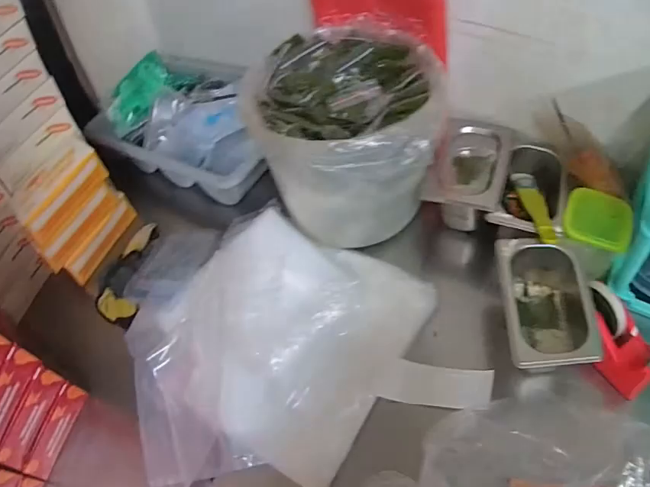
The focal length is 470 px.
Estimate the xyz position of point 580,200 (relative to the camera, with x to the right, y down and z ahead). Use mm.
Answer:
(343, -63, 569)

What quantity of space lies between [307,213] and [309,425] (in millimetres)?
284

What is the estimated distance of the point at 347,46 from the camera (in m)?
0.636

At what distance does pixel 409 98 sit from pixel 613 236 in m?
0.328

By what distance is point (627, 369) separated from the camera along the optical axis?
484 millimetres

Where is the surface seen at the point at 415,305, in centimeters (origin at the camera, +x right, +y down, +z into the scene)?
(12.4, 8.6, 63.7)

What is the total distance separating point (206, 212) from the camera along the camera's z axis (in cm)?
87.7

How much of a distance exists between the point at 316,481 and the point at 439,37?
1.945 feet

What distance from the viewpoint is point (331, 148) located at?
509 millimetres

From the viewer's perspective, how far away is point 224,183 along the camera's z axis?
0.769m

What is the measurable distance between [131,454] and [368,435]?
0.363m

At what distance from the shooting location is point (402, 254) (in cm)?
75.5

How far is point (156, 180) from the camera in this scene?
3.390 ft

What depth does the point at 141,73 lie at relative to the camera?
101.4 centimetres

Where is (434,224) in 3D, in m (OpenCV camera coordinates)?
(0.173, -0.031, 0.735)

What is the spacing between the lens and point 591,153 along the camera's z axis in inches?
22.40
